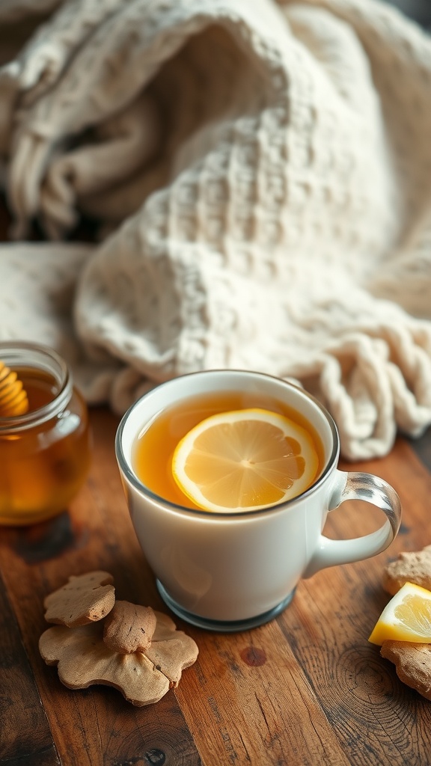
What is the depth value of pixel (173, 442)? Depth: 49.6 cm.
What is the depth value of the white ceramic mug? Roughly 44.9 cm from the viewpoint.
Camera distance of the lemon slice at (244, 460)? It's roughly 48.2 cm from the lens.
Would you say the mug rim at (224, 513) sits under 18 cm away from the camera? nope
